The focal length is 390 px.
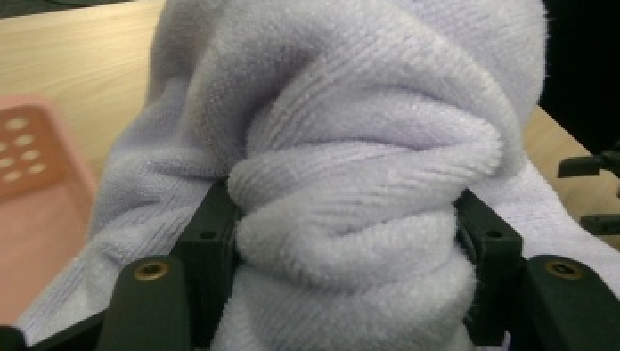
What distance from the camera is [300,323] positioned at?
6.9 centimetres

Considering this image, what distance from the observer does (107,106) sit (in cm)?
34.6

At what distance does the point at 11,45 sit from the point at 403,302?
1.411 ft

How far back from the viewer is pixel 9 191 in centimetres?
26.8

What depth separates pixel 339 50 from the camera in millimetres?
70

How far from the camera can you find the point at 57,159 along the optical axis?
0.274 metres

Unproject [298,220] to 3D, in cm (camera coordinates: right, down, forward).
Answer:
(-0.2, 0.8, 7.0)

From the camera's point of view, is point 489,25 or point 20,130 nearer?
point 489,25

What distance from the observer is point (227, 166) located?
0.312ft

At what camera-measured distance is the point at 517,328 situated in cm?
7.1

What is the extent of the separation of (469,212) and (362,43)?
0.042 metres

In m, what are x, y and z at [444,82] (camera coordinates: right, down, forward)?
(0.025, -0.017, 0.072)

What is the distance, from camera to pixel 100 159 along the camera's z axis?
0.316 metres

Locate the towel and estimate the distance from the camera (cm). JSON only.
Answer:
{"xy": [366, 170], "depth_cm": 7.2}

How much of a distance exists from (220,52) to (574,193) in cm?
55.1

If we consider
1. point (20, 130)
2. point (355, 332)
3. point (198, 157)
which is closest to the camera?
point (355, 332)

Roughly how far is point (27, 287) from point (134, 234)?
8.81 inches

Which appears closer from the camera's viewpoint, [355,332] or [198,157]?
[355,332]
